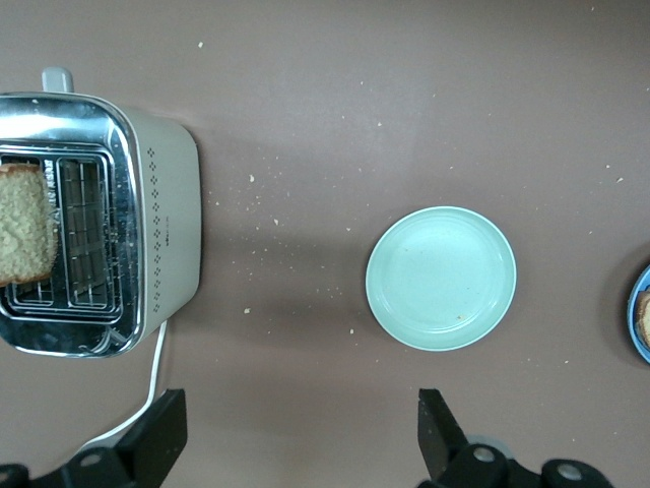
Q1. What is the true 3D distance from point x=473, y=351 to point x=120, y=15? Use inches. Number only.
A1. 25.5

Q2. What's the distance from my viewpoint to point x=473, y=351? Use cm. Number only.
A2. 56.2

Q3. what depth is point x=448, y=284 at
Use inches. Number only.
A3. 21.3

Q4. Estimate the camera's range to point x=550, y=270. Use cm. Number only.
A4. 53.7

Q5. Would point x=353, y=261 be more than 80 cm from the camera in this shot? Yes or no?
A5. No

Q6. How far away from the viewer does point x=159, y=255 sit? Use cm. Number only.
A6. 40.1

